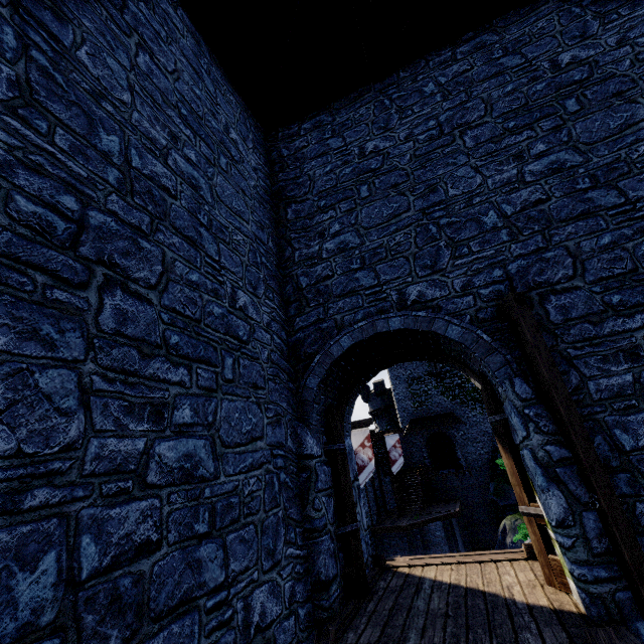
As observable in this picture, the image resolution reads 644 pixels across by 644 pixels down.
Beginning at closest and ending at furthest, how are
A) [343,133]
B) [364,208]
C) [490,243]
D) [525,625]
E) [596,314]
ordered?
1. [525,625]
2. [596,314]
3. [490,243]
4. [364,208]
5. [343,133]

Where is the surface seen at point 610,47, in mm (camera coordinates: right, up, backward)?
(4767, 4534, -5324)

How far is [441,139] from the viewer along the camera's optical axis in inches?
236

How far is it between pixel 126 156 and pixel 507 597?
6660 millimetres

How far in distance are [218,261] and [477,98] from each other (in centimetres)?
569

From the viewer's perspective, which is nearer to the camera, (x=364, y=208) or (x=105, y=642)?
(x=105, y=642)

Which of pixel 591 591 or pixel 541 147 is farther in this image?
pixel 541 147

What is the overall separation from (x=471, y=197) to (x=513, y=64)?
9.63 ft

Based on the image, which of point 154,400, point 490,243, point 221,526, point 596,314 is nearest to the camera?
point 154,400

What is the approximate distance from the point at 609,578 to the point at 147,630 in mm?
4164

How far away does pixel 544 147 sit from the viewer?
5.17 meters

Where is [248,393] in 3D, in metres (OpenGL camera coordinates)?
(-0.94, -0.92, -4.10)

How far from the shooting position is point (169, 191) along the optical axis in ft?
12.4

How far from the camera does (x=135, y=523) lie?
232cm

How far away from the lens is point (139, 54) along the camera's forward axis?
3988 millimetres

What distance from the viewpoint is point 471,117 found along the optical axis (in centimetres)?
590

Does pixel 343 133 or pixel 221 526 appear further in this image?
pixel 343 133

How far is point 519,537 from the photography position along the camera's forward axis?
415 inches

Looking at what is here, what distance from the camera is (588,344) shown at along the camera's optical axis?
13.3 ft

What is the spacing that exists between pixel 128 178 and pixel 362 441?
16322 millimetres

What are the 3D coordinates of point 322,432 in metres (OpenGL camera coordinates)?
(0.01, -1.85, -5.41)

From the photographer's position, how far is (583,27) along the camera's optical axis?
18.5 ft

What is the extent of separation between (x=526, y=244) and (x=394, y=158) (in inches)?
118
